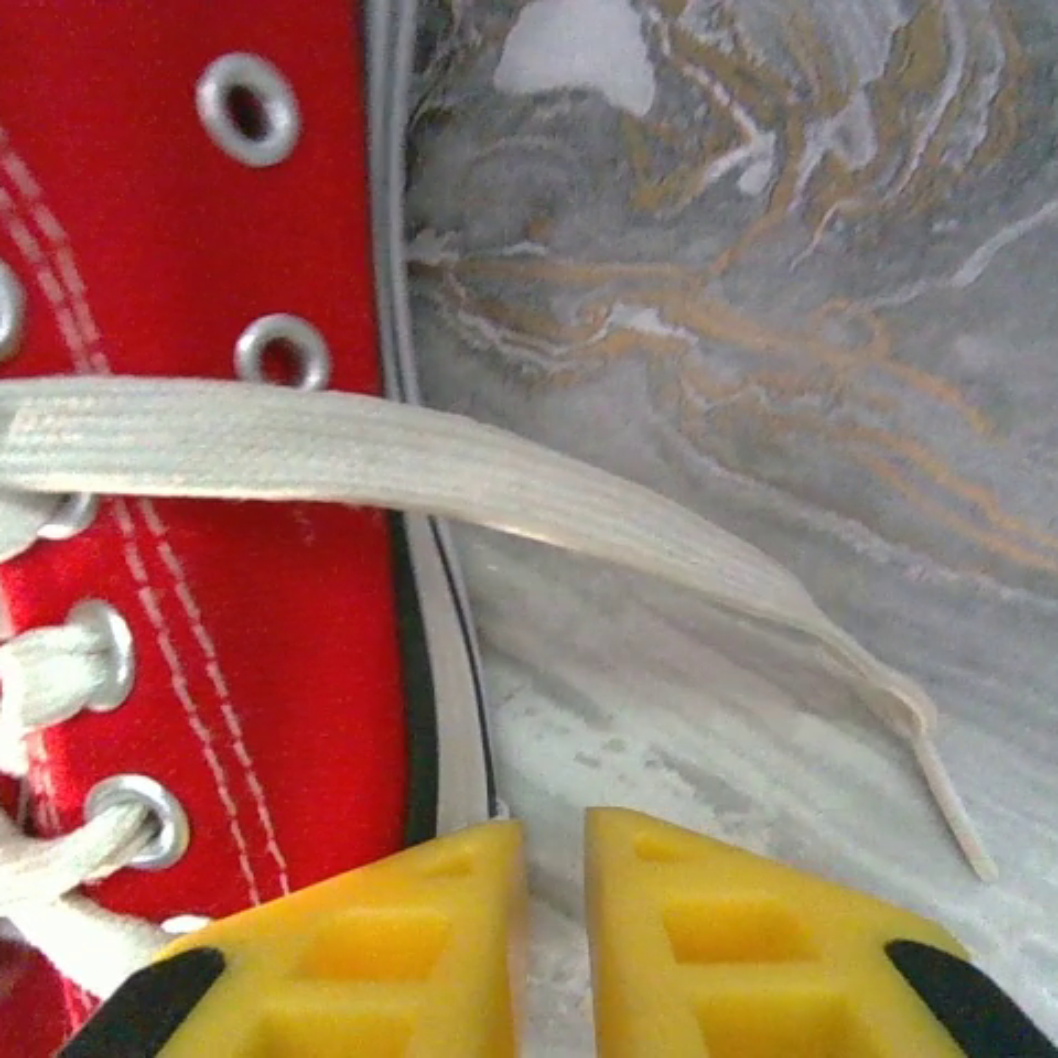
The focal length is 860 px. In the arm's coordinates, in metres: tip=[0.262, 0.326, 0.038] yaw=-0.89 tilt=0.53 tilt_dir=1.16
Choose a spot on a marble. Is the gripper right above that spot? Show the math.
Marble: at (884, 296)
Going straight down, the gripper lands at: (591, 803)
Offset right in the image ≈ 0.037 m
Offset up in the image ≈ 0.063 m
Image right, in the arm's axes = (cos(yaw), sin(yaw)) = (cos(-0.89), sin(-0.89)) = (0.629, -0.777)
Image up, in the arm's axes = (-sin(yaw), cos(yaw)) = (0.777, 0.629)
Move = offset right × image right + offset up × image up = 0.037 × (0.629, -0.777) + 0.063 × (0.777, 0.629) = (0.072, 0.011) m
Goal = tip + move = (0.262, 0.326) + (0.072, 0.011) = (0.334, 0.337) m
Distance to move = √(0.072² + 0.011²) = 0.073 m
Lined up (within 0.02 m)? 0.073 ≥ 0.02, so no
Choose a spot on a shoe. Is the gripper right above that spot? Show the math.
Shoe: at (150, 699)
Going straight down, the gripper lands at: (591, 803)
Offset right in the image ≈ -0.029 m
Offset up in the image ≈ 0.021 m
Image right, in the arm's axes = (cos(yaw), sin(yaw)) = (cos(-0.89), sin(-0.89)) = (0.629, -0.777)
Image up, in the arm's axes = (-sin(yaw), cos(yaw)) = (0.777, 0.629)
Move = offset right × image right + offset up × image up = -0.029 × (0.629, -0.777) + 0.021 × (0.777, 0.629) = (-0.002, 0.036) m
Goal = tip + move = (0.262, 0.326) + (-0.002, 0.036) = (0.260, 0.362) m
Distance to move = √((-0.002)² + 0.036²) = 0.036 m
Lined up (within 0.02 m)? 0.036 ≥ 0.02, so no
